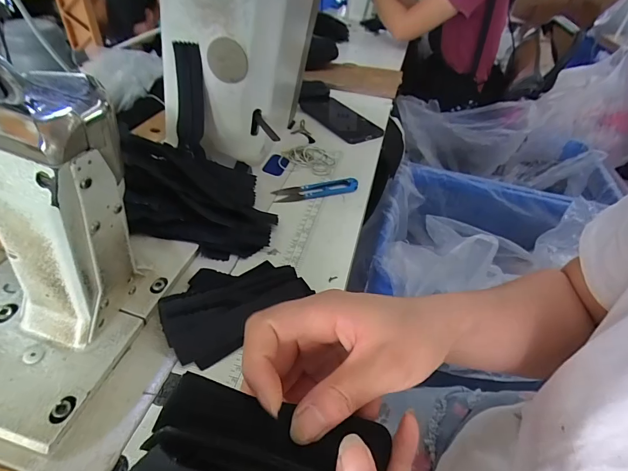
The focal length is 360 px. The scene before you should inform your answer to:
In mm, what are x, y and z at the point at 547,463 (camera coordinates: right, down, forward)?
(137, 133, 210)

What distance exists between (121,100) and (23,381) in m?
0.458

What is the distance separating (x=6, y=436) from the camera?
22.4 centimetres

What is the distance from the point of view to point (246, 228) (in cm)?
38.5

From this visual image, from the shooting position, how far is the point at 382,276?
614 mm

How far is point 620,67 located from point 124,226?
1.906m

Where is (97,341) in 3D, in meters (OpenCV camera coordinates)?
(-0.163, 0.080, 0.271)

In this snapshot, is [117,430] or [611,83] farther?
[611,83]

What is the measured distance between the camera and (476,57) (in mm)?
1111

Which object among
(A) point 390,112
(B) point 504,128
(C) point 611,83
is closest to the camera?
(A) point 390,112

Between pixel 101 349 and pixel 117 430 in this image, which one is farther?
pixel 101 349

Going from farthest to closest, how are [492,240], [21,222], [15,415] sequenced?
[492,240] → [15,415] → [21,222]

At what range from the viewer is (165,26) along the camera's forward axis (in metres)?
0.391

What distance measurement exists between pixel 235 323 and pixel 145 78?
18.45 inches

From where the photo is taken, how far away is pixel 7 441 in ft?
0.735

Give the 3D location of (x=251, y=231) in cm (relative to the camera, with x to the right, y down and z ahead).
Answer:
(-6.7, -0.4, 38.5)

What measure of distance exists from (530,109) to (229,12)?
927mm

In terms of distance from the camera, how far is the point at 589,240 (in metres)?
0.303

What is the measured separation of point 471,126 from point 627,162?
1142mm

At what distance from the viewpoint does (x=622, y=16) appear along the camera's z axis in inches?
62.57

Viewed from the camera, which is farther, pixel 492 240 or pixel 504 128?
pixel 504 128

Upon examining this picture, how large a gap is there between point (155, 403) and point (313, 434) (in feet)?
0.482

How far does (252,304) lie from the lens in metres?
0.293
